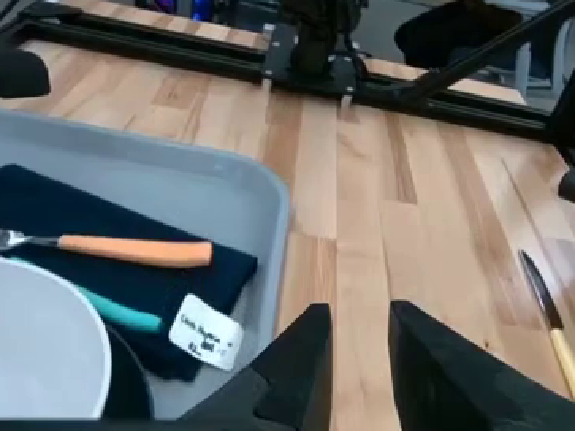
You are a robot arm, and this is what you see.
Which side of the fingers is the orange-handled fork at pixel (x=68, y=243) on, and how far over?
194 millimetres to the left.
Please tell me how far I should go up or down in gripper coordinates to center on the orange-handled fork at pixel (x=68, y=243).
77 millimetres down.
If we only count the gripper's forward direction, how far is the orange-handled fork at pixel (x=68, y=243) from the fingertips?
253 millimetres.
